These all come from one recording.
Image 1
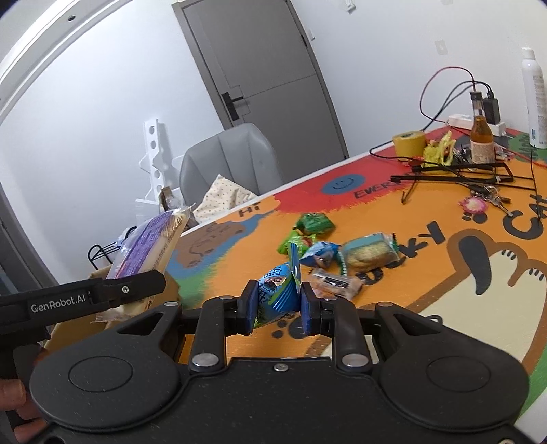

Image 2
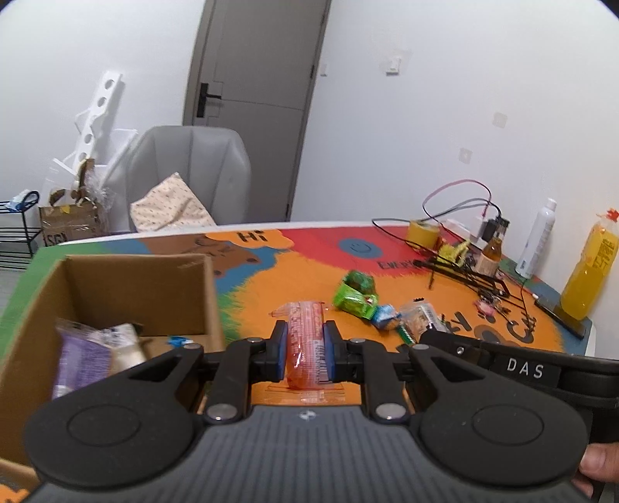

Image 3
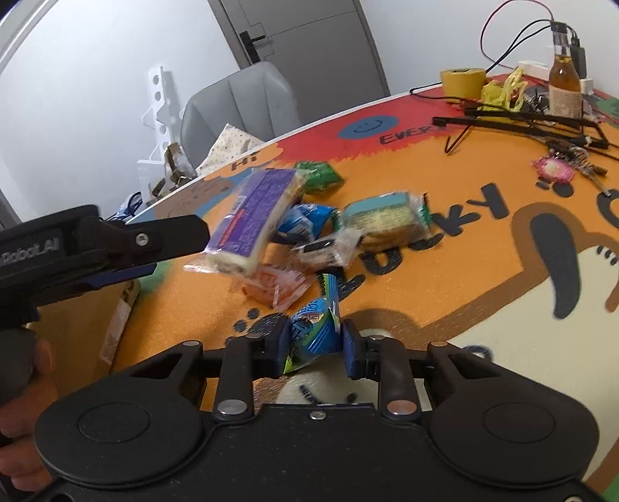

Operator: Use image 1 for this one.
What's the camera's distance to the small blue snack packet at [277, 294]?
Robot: That's 12.9 cm.
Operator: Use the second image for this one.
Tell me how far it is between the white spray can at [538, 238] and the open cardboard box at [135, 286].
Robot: My estimate is 88.6 cm.
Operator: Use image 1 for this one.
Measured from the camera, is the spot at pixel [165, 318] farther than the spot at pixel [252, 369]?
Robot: yep
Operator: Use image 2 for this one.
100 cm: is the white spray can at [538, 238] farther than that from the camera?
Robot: nope
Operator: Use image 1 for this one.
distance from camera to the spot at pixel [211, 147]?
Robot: Roughly 116.7 cm.
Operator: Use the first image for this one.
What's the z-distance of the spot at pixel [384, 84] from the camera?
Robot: Somewhere near 108.9 cm.
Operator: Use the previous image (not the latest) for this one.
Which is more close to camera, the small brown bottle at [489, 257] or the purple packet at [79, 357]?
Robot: The purple packet is nearer the lens.
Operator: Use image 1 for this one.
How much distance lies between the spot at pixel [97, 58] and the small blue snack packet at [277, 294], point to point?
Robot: Around 245.8 cm, point to point.
